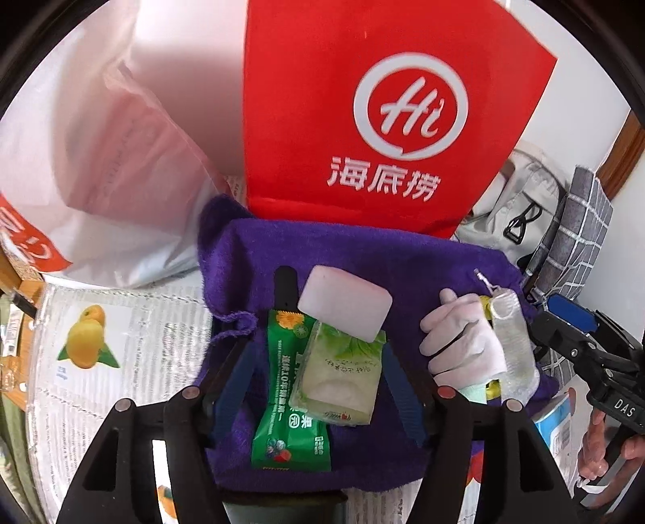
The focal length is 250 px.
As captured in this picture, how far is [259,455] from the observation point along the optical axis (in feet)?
0.443

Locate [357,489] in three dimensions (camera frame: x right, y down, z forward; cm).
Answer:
(2.7, 14.6, 12.5)

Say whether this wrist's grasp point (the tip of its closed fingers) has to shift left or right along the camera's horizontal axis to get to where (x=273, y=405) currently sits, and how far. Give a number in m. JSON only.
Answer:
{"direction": "left", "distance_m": 0.032}

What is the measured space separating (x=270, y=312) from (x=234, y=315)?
0.137ft

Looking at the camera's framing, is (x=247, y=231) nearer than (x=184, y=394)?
No

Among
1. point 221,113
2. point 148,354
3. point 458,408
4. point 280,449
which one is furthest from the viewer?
point 221,113

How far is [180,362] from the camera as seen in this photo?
6.76 inches

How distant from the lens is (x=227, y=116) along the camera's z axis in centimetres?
21.8

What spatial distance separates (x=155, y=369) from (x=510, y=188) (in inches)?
15.67

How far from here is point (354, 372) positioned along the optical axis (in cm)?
16.0

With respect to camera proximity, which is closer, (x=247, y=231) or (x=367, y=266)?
(x=247, y=231)

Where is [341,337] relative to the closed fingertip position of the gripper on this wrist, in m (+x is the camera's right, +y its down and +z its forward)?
(0.017, 0.006, 0.045)

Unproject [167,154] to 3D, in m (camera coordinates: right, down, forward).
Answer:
(-0.103, -0.086, 0.130)

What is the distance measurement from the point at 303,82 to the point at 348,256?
0.157 metres

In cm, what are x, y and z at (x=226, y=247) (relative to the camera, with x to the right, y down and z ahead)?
(-7.5, -2.7, 19.1)

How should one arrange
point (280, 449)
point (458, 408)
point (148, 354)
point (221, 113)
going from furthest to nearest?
1. point (221, 113)
2. point (148, 354)
3. point (280, 449)
4. point (458, 408)

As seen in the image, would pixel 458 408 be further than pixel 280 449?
No

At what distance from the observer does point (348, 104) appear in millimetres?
129

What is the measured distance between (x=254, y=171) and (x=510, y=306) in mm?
231

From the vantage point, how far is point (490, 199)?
23.2 cm

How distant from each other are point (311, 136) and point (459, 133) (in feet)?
0.369

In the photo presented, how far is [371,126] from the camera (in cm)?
14.4

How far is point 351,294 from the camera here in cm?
13.8

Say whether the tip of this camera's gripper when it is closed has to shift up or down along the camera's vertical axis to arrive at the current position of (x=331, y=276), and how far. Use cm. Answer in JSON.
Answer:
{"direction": "up", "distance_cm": 3.7}

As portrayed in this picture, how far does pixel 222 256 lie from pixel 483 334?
0.716ft

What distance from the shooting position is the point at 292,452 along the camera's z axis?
0.471 feet

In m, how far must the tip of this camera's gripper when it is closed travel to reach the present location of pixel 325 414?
0.052
